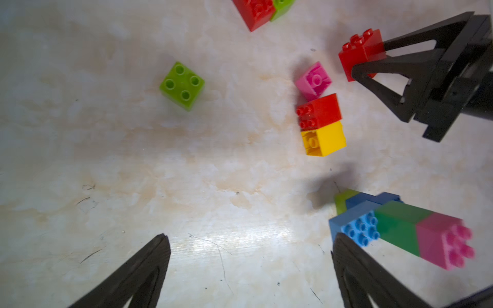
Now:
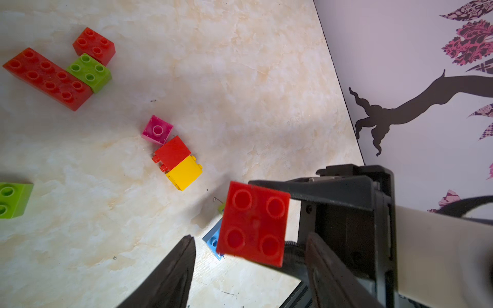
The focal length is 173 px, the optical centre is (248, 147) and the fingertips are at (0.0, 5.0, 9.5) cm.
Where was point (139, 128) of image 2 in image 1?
[293, 73]
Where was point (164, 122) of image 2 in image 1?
[325, 74]
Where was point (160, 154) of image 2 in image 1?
[316, 106]
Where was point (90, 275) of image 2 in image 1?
[216, 198]
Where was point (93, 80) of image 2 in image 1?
[281, 3]
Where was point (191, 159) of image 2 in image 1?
[339, 127]
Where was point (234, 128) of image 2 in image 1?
[376, 114]
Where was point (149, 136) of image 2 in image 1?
[309, 83]
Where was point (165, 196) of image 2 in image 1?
[293, 155]
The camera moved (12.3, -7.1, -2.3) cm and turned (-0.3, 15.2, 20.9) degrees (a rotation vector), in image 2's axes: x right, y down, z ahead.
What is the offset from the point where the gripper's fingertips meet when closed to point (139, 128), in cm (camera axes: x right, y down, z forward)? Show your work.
In image 1: (293, 73)
Lens distortion: small
Without the rotation = (293, 73) rotated by (0.3, -15.2, -20.9) degrees = (218, 70)
Disparity in x = 218 − 139 = 79 px
Pixels from centre = 218 − 248 = -30 px
Depth = (focal length × move right − pixels from centre × move ahead) ÷ disparity = (173 × 12.3 − (-30) × (-2.3)) ÷ 79 = (2127.9 − 69) ÷ 79 = 2058.9 ÷ 79 = 26.1 cm
Right of the camera ≈ -16.6 cm
Down from the camera ≈ -2.7 cm
From the fingertips = (right, down, depth) − fingertips = (-16.6, -2.7, 26.1) − (0.0, 5.0, 9.5) = (-16.6, -7.7, 16.6) cm
Between the fingers? no
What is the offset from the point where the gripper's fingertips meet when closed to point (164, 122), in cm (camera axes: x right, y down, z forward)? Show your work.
In image 1: (325, 74)
Lens distortion: small
Without the rotation = (325, 74) rotated by (0.3, -15.2, -20.9) degrees = (247, 64)
Disparity in x = 247 − 164 = 83 px
Pixels from centre = 247 − 248 = -1 px
Depth = (focal length × move right − pixels from centre × move ahead) ÷ disparity = (173 × 12.3 − (-1) × (-2.3)) ÷ 83 = (2127.9 − 2.3) ÷ 83 = 2125.6 ÷ 83 = 25.6 cm
Right of the camera ≈ -12.5 cm
Down from the camera ≈ -3.5 cm
From the fingertips = (right, down, depth) − fingertips = (-12.5, -3.5, 25.6) − (0.0, 5.0, 9.5) = (-12.5, -8.5, 16.1) cm
Between the fingers? no
